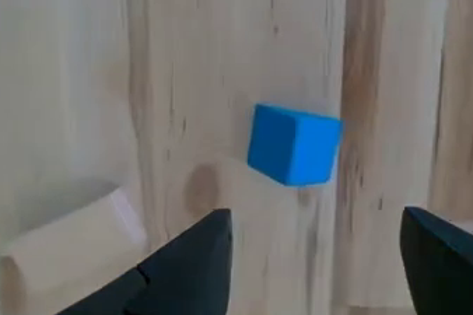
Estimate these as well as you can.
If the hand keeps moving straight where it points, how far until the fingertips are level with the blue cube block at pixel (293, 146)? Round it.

9 centimetres

